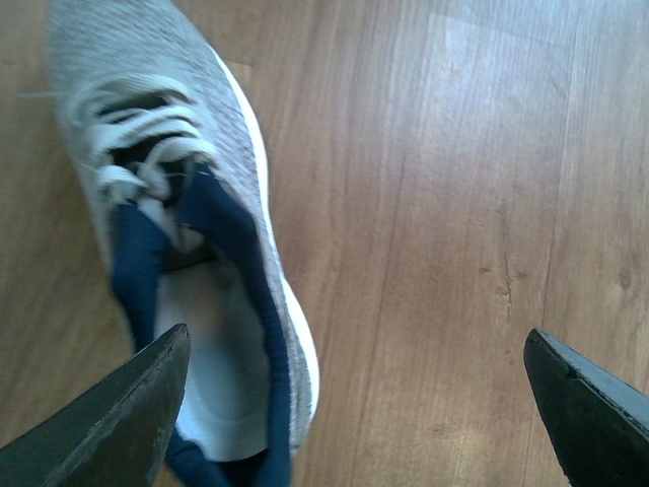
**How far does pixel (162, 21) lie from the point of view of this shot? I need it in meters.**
Estimated at 0.188 m.

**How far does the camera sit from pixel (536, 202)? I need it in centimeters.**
27.6 cm or so.

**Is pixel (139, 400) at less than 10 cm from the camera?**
yes

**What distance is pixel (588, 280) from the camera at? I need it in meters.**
Depth: 0.276 m.

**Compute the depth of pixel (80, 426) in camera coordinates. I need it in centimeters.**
6.4 cm from the camera.

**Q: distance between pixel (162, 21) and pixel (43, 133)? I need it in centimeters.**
approx 10.8 cm

